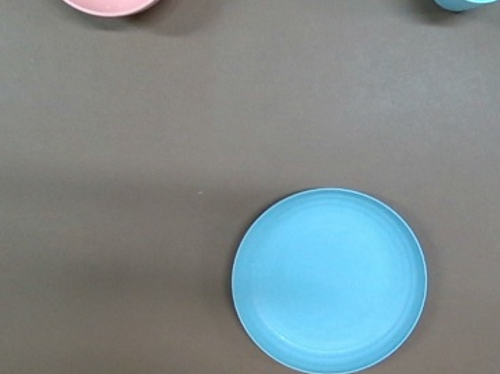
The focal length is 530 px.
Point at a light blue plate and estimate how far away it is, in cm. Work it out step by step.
Location: (329, 263)
Opposite edges: (232, 281), (426, 281)
Apparent size = 426 - 232 = 194 px
Physical size ~ 20.1 cm
Distance from the camera = focal length * physical size / apparent size = 530 * 20.1 / 194 = 54.9 cm
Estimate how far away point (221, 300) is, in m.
0.567
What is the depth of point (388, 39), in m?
0.507
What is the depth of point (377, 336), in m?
0.564
